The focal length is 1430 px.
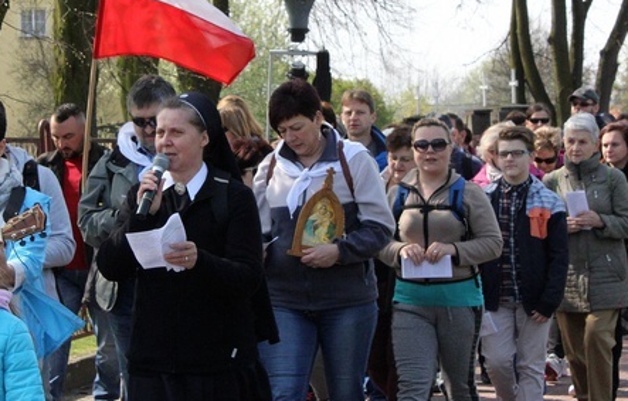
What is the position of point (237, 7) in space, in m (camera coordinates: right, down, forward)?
(-2.52, -6.36, 46.93)

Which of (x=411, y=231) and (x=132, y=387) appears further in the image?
(x=411, y=231)

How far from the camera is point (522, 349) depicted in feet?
29.0

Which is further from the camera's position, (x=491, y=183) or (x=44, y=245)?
(x=491, y=183)

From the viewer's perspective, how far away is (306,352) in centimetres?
675

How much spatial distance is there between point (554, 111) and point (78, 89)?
38.1ft

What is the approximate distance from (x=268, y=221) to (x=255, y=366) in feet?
4.72

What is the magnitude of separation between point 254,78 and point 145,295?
53.4m

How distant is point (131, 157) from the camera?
683 cm

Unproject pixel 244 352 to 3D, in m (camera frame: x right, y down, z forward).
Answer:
(-0.27, 0.58, 5.46)

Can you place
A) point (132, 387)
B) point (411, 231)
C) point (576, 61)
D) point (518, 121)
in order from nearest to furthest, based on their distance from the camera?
point (132, 387) → point (411, 231) → point (518, 121) → point (576, 61)

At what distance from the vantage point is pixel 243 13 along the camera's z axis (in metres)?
50.3

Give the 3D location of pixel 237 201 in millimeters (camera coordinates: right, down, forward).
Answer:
(-293, 6, 5450)

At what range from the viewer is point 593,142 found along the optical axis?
373 inches

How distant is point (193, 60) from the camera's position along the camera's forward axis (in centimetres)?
786

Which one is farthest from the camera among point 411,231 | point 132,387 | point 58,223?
point 411,231

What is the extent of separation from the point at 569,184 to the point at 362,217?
3.09 meters

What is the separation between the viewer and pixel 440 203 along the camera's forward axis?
25.8 feet

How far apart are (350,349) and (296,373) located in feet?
0.91

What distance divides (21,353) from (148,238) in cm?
72

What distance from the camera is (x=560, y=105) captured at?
25.5 m

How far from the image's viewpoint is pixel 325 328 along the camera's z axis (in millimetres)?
6760

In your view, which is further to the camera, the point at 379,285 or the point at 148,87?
the point at 379,285
